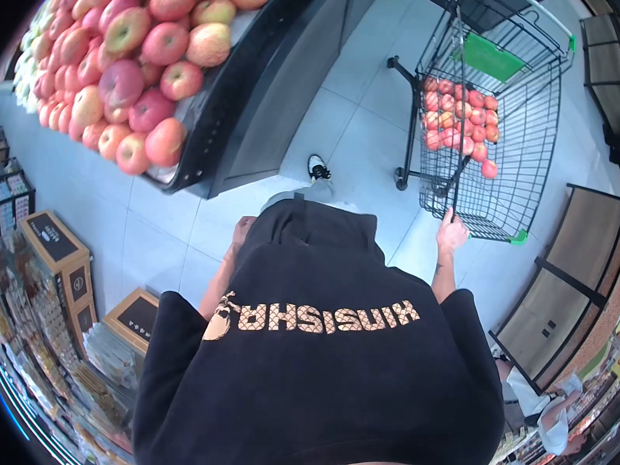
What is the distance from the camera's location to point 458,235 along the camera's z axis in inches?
21.10

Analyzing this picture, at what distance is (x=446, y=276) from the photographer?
17.95 inches

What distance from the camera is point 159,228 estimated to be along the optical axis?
1.36 metres

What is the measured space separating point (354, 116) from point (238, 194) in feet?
2.52

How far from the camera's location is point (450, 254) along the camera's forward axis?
51.6 centimetres

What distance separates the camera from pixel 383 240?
130.7 centimetres

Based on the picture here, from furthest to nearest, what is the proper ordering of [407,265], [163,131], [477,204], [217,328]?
[407,265], [477,204], [163,131], [217,328]

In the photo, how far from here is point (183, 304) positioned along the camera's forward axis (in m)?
0.30

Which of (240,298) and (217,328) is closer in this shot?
(217,328)

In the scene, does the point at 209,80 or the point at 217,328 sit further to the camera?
the point at 209,80

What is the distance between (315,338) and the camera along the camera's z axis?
0.22 meters

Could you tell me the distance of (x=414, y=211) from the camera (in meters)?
1.28

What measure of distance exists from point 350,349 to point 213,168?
42.3 centimetres

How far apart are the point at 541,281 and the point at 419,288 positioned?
1700 millimetres

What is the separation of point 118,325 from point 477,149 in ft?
6.55

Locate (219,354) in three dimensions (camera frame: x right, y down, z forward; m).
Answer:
(-0.088, 0.114, 0.194)

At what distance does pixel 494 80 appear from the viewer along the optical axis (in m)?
0.59

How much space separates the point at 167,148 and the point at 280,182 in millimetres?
986

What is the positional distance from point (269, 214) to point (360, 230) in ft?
0.61

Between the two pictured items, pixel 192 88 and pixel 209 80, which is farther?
pixel 209 80

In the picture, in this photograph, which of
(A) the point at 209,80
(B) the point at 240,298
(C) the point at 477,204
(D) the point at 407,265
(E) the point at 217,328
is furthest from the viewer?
(D) the point at 407,265

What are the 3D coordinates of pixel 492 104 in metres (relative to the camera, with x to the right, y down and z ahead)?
(0.750, -0.546, 0.673)

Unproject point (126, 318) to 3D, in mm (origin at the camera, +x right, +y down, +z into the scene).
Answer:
(-1186, 539, 1113)
